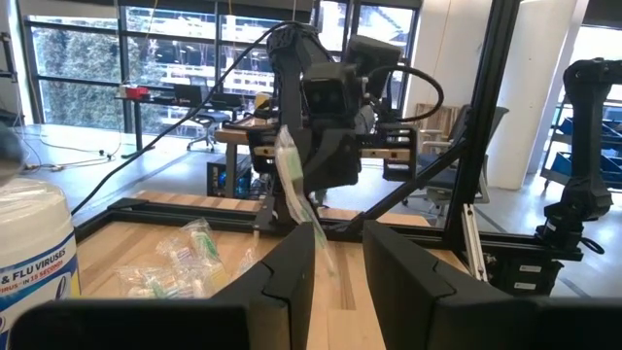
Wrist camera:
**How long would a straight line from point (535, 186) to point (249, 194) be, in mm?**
4033 millimeters

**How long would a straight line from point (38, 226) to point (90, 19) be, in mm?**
5448 millimeters

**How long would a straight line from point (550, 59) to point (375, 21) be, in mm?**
2083 millimeters

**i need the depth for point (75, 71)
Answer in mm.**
4432 millimeters

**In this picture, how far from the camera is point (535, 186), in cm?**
433.2 centimeters

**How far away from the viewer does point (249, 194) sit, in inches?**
99.8 inches

